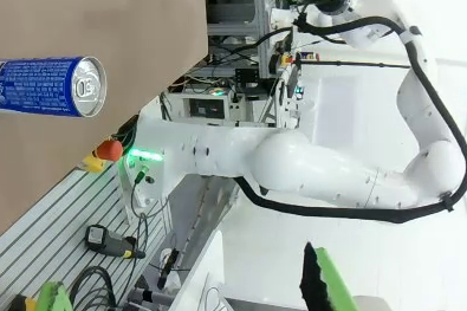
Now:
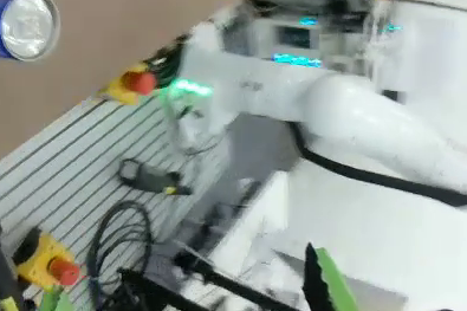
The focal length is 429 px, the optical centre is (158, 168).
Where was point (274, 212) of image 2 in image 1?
[216, 268]
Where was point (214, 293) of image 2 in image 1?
out of view
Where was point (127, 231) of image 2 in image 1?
[93, 296]
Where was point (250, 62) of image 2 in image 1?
[196, 127]
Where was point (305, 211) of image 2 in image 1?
[228, 274]
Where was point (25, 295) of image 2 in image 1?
out of view
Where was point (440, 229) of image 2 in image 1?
[363, 273]
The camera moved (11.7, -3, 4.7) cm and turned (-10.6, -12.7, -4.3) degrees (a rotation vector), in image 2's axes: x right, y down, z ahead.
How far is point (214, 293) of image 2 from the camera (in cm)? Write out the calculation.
Match in image 1: out of view, so can't triangulate
Depth by eye ≈ 106.8 cm
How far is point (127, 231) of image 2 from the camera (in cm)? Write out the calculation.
Match in image 1: (93, 296)
Lens distortion: small
Without the rotation = (93, 296) rotated by (10.6, 12.7, 4.3) degrees = (183, 211)
Parallax in x = 183 − 127 = 56 px
Pixels from centre = 183 − 158 = 25 px
Depth = (focal length × move right − pixels from centre × move ahead) ÷ parallax = (429 × 11.7 − 25 × 4.7) ÷ 56 = (5019.3 − 117.5) ÷ 56 = 4901.8 ÷ 56 = 87.5 cm
